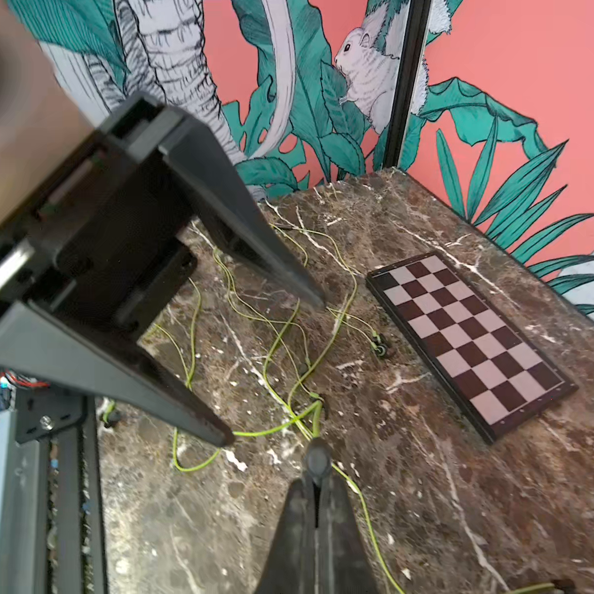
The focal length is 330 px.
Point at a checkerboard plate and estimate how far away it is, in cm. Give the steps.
Location: (470, 338)
Opposite edges: (407, 259), (533, 416)
Size in pixels = √((533 - 407)² + (416 - 259)²) = 201 px
True size ≈ 27.3 cm
Depth = focal length × true size / size in pixels = 330 × 27.3 / 201 = 44.8 cm
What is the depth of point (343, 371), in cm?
45.8
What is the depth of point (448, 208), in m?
0.72
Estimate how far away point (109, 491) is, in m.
0.36
